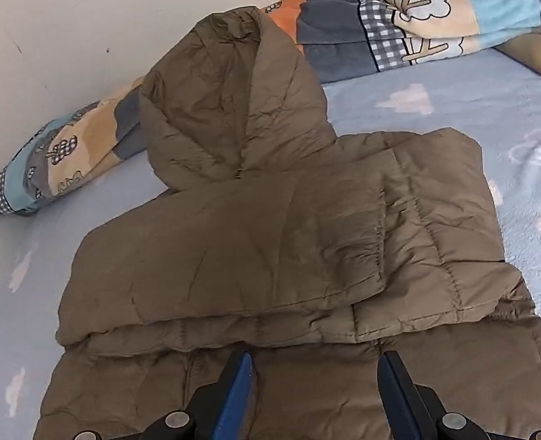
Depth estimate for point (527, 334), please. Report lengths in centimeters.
Around 15.6 cm.
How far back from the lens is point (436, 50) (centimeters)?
Around 46.9 cm.
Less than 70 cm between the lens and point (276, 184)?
Yep.
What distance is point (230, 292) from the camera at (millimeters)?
Around 241 mm.
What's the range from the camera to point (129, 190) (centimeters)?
Around 62.2 cm.
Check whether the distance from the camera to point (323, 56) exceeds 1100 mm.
Nope.
